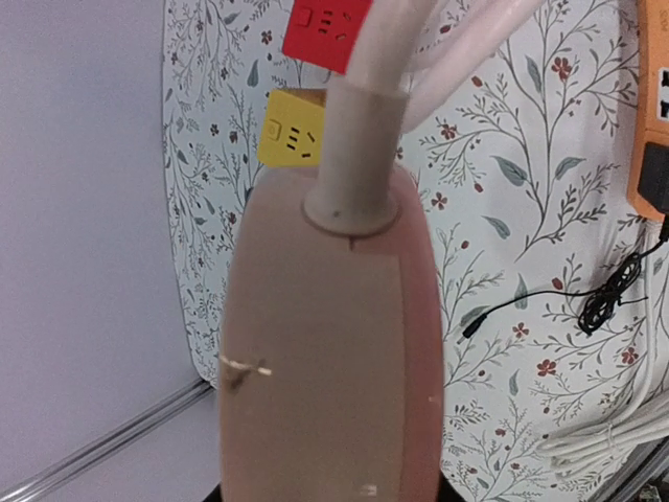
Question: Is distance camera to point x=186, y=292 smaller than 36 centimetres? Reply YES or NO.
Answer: NO

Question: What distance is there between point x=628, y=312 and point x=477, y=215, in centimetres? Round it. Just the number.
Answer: 15

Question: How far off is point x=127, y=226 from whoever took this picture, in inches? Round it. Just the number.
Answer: 20

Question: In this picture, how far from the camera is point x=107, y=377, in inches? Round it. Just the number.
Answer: 21

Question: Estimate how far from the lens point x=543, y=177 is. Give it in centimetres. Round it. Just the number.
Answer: 23

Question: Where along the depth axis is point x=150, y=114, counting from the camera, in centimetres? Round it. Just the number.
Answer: 47

